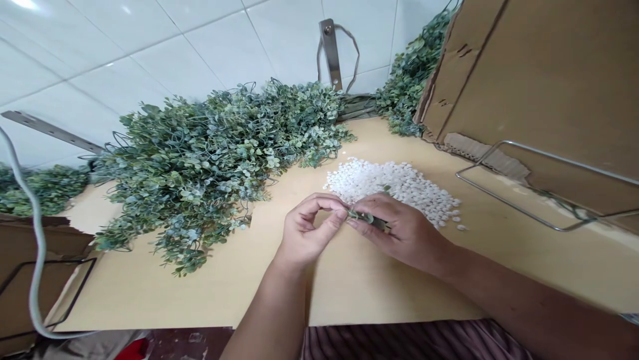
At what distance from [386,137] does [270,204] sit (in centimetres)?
35.3

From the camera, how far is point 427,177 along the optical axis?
28.6 centimetres

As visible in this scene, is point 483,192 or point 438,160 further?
point 438,160

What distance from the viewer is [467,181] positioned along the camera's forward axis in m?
0.265

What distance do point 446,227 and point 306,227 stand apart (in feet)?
0.685

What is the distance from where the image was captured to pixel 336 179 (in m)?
0.333

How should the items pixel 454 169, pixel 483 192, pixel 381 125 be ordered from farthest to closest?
1. pixel 381 125
2. pixel 454 169
3. pixel 483 192

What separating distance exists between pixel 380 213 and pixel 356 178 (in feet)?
0.530

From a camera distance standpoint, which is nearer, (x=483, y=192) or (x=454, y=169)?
(x=483, y=192)

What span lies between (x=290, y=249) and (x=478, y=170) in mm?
353

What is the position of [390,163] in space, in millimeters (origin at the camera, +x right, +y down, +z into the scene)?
(160, -49, 328)

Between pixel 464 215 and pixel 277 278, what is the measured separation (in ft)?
0.919

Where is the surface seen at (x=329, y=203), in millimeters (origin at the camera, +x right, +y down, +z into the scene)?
(17, 34, 180)

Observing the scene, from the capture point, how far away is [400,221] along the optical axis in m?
0.151

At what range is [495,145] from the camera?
0.768 feet

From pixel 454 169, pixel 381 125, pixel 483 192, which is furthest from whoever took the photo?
pixel 381 125

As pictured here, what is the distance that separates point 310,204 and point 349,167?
0.659 feet

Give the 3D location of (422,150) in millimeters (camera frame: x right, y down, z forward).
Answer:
(236, -87, 340)

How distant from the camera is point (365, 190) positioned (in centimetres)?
28.7

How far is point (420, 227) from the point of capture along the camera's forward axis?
14.7 centimetres

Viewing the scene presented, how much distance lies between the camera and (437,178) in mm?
281

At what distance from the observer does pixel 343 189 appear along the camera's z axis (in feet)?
1.005
